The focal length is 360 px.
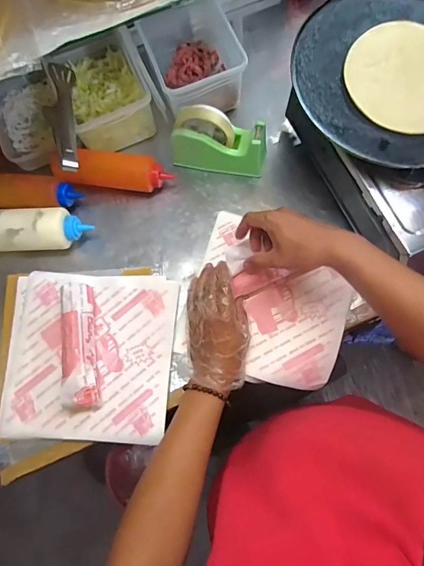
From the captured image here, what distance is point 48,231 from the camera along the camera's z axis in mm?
578

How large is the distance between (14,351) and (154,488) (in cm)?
32.3

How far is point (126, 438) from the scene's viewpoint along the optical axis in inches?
21.09

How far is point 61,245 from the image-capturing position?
0.590 meters

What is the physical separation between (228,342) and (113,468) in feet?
2.945

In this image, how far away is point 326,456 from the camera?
34.9cm

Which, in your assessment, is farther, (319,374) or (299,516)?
(319,374)

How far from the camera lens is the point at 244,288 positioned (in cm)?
56.7

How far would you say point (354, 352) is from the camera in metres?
1.465

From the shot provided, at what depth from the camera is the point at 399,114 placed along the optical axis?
499 mm

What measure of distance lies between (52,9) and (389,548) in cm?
61.4

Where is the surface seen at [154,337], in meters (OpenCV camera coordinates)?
(-0.090, 0.085, 0.573)

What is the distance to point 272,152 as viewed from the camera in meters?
0.687

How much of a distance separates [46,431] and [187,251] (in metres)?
0.350

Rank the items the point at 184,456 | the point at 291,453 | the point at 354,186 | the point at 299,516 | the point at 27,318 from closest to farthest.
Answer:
the point at 299,516, the point at 291,453, the point at 184,456, the point at 354,186, the point at 27,318

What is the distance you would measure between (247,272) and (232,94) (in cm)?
34.0

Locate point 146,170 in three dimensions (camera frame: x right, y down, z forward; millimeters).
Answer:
(-109, -187, 606)

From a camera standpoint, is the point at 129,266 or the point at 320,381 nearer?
the point at 320,381

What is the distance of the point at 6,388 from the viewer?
56.7cm

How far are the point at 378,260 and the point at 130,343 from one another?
0.377m

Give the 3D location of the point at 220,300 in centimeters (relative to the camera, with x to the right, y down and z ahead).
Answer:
(1.2, 2.6, 52.8)

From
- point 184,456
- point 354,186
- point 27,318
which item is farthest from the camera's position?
point 27,318

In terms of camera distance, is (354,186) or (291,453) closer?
(291,453)
